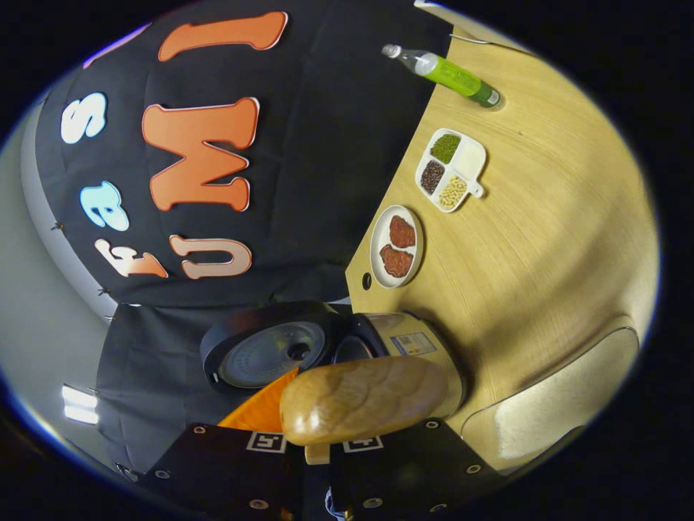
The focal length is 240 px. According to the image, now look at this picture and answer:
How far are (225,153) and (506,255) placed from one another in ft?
2.046

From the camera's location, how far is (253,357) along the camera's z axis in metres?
0.315

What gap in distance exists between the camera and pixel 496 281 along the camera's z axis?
29.9 cm

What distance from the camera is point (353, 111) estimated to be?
44.1 centimetres

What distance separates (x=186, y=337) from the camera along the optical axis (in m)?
0.928

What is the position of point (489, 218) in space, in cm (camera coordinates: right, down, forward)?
(23.0, -7.5, 31.5)

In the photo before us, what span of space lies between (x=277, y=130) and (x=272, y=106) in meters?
0.074

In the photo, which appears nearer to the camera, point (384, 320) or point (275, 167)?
point (384, 320)

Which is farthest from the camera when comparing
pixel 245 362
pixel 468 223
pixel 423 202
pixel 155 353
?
pixel 155 353

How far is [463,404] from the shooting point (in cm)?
29.4

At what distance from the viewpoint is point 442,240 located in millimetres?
427

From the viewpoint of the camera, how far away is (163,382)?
688mm

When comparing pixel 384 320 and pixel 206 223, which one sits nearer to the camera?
pixel 384 320

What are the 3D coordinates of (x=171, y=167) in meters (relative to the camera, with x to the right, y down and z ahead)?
(-0.442, -0.285, 0.428)

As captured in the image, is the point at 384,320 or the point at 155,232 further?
the point at 155,232

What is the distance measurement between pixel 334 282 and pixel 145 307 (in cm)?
108.6

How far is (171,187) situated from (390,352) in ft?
2.222

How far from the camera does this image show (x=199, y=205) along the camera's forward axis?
0.551 metres

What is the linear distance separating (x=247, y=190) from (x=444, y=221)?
1.632ft

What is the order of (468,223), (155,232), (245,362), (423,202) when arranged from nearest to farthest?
(245,362) < (468,223) < (423,202) < (155,232)

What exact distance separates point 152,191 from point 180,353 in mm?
901

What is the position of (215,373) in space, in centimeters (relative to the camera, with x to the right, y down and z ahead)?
(-18.1, 18.4, 25.3)

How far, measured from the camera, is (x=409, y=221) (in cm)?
50.8
